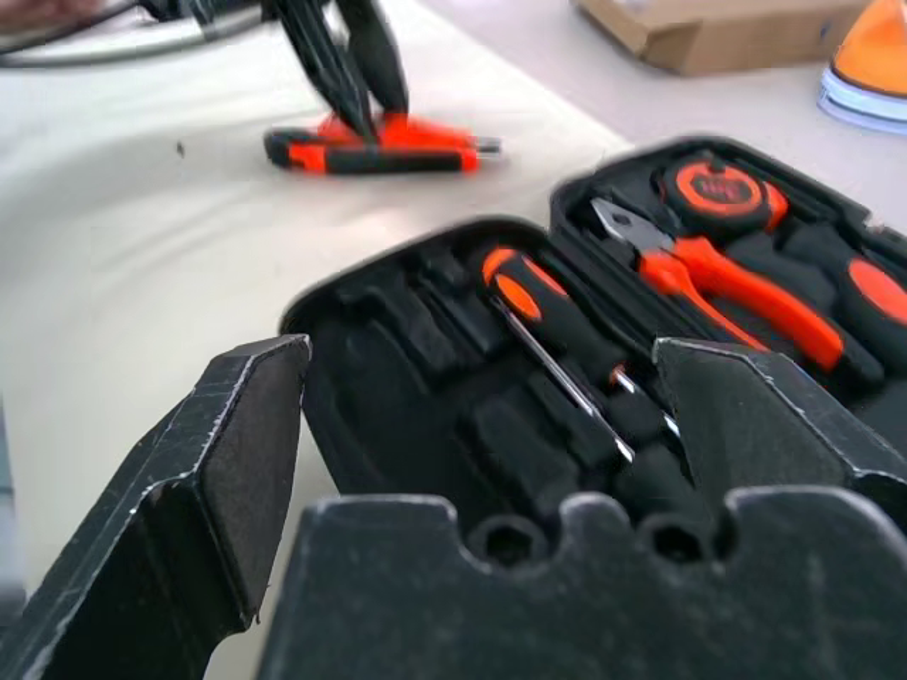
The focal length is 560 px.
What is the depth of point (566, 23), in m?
0.489
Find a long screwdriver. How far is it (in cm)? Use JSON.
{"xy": [533, 296], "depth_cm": 25.5}
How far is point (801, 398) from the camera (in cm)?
6.6
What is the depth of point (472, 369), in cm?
24.5
